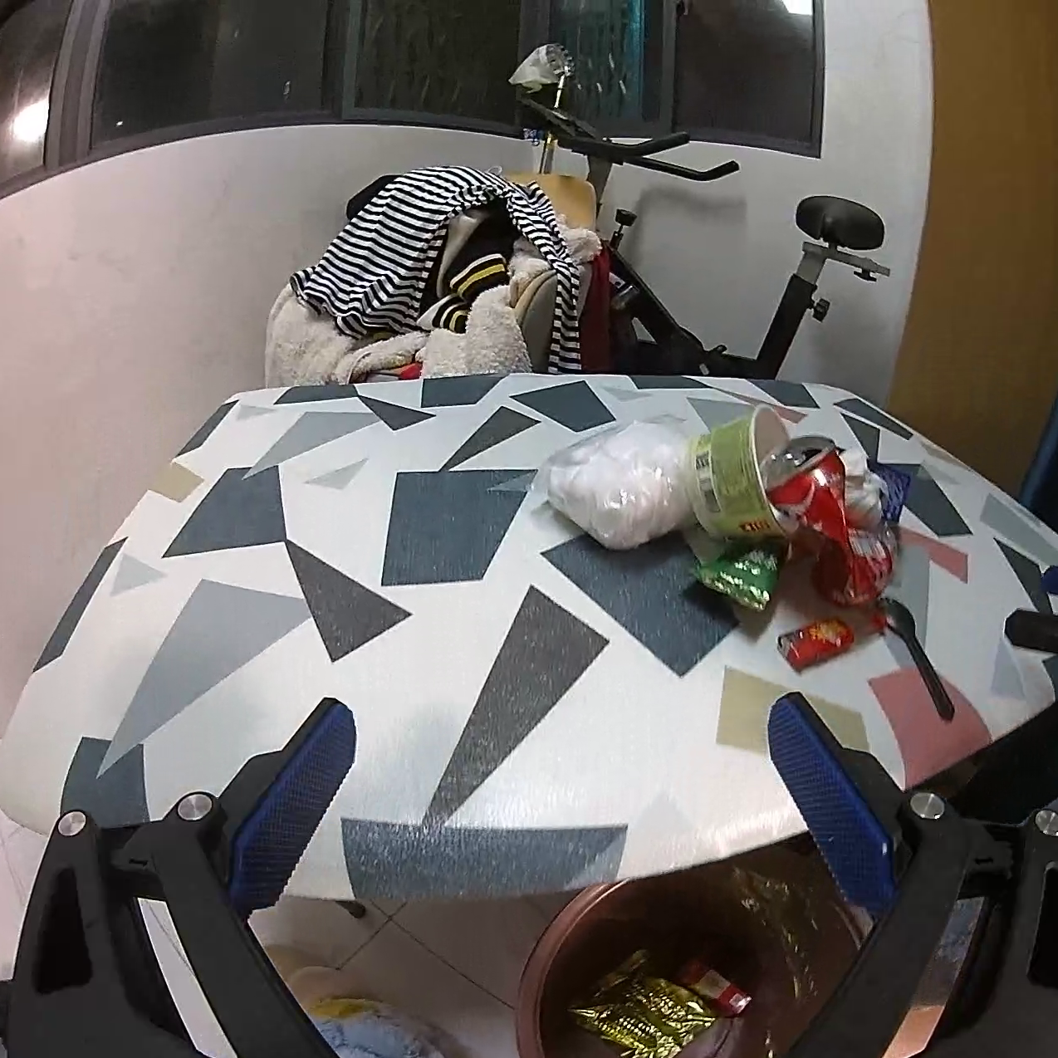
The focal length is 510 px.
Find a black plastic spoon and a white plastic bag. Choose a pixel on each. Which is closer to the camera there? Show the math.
Black plastic spoon: at (919, 657), depth ≈ 25.6 cm
White plastic bag: at (620, 491), depth ≈ 30.8 cm
Comparison: 25.6 < 30.8
Answer: black plastic spoon
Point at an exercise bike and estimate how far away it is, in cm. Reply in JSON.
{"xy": [787, 321], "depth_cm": 97.6}
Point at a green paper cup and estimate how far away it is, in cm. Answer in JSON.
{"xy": [732, 478], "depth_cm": 28.4}
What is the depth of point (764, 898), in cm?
32.8
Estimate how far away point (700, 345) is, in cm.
102.6
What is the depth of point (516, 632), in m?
0.277
